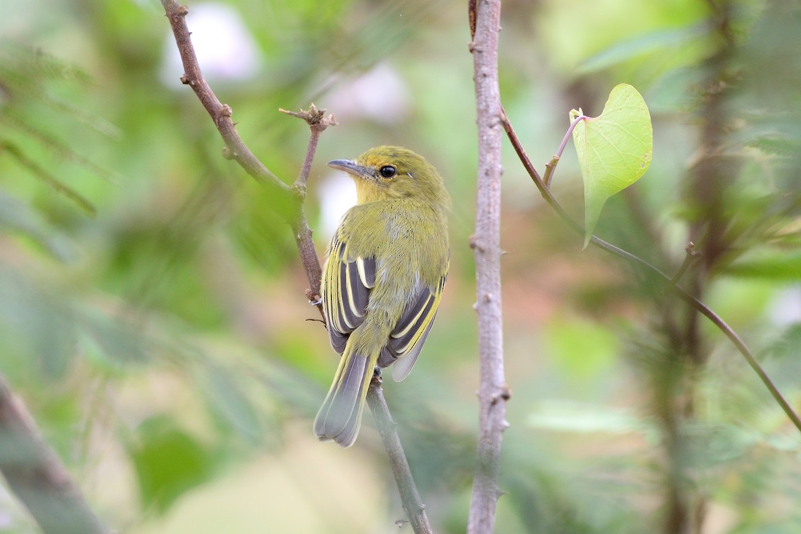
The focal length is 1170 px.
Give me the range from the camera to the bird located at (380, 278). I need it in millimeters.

377 millimeters

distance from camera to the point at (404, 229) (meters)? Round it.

0.40 meters

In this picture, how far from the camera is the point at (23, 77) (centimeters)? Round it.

22 centimeters

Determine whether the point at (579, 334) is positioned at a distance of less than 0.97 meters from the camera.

yes

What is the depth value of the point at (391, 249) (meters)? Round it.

0.39 meters

